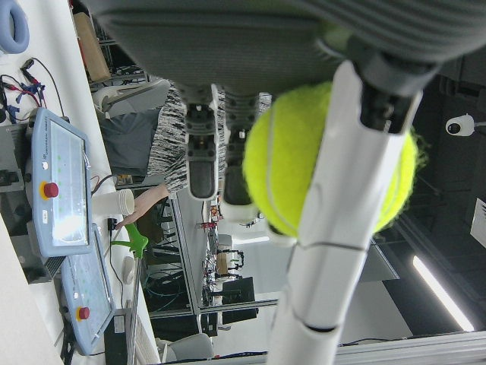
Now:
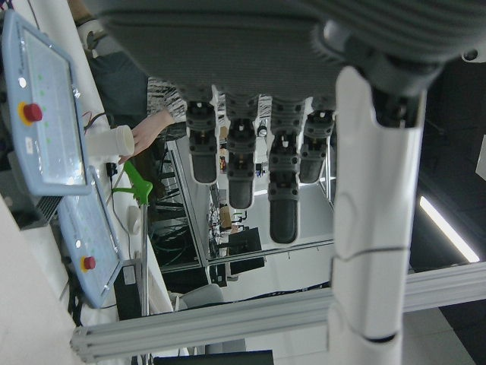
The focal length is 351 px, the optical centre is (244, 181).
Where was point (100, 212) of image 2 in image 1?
[98, 265]
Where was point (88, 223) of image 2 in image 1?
[86, 276]
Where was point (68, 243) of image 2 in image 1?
[67, 295]
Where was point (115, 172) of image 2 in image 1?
[115, 227]
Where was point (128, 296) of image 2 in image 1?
[116, 344]
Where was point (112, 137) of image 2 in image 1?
[115, 198]
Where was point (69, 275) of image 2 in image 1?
[64, 323]
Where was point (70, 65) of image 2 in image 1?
[84, 141]
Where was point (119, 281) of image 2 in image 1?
[109, 330]
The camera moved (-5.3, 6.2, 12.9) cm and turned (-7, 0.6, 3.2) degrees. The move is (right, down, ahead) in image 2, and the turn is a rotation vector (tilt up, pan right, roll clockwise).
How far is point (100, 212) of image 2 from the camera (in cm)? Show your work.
In image 1: (98, 265)
Lens distortion: small
With the camera's turn undone = (98, 265) rotated by (7, -0.6, -3.2) degrees = (101, 229)
Shift in y = 229 - 212 = 17 px
Pixels from centre = 229 - 181 = 48 px
Depth = (focal length · move down - pixels from centre · move ahead) / shift = (351 · 6.2 - 48 · 12.9) / 17 = (2176.2 - 619.2) / 17 = 1557 / 17 = 91.6 cm
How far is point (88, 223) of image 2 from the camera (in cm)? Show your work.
In image 1: (86, 276)
Lens distortion: small
With the camera's turn undone = (86, 276) rotated by (7, -0.6, -3.2) degrees = (90, 240)
Shift in y = 240 - 223 = 17 px
Pixels from centre = 240 - 181 = 59 px
Depth = (focal length · move down - pixels from centre · move ahead) / shift = (351 · 6.2 - 59 · 12.9) / 17 = (2176.2 - 761.1) / 17 = 1415.1 / 17 = 83.2 cm
